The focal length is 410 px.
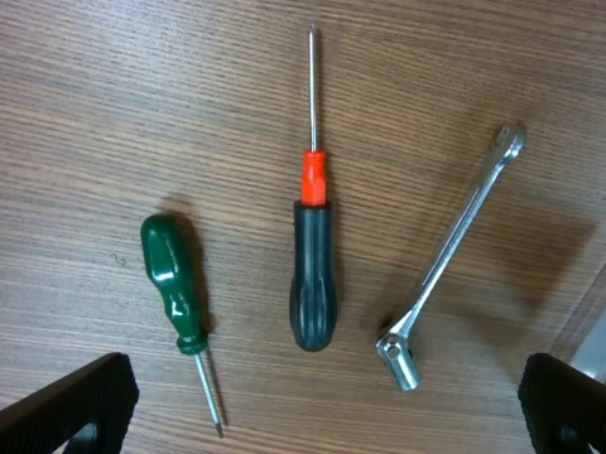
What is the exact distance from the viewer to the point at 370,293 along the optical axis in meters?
0.210

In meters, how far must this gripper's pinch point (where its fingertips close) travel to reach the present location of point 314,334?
0.104

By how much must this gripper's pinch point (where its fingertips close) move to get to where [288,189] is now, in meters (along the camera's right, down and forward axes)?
(-0.012, -0.051, 0.098)

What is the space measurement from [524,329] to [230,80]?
196 mm

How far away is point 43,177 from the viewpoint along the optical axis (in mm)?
195

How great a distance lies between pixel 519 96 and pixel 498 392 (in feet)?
0.542

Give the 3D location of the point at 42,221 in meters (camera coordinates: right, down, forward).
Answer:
(-0.124, -0.003, 0.203)

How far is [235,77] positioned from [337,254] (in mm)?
93

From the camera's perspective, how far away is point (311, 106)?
0.584 feet

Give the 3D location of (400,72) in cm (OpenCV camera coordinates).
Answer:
(4.2, -6.6, 17.3)

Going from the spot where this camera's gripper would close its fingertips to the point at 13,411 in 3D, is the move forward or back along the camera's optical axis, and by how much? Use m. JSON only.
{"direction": "back", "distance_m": 0.025}

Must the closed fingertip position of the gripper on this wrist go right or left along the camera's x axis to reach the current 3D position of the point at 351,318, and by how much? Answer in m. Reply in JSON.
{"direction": "right", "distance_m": 0.020}

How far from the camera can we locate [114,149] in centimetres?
19.0

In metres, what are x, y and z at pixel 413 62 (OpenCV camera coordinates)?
(0.047, -0.070, 0.171)

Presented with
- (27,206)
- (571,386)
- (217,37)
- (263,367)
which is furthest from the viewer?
(263,367)

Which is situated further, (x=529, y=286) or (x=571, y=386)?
(x=529, y=286)

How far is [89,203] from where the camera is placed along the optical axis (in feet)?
0.652

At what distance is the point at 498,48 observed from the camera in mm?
168

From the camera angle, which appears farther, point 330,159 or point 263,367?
point 263,367

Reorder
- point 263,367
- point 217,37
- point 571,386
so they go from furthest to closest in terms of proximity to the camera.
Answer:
point 263,367
point 217,37
point 571,386

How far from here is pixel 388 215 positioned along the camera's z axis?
19.5 cm

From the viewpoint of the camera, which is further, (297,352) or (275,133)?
(297,352)

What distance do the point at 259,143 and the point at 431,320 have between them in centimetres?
12.7

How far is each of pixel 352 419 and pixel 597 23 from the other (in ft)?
0.766

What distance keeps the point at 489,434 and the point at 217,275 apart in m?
0.189

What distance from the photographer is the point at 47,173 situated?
0.195 meters

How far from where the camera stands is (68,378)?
0.264ft
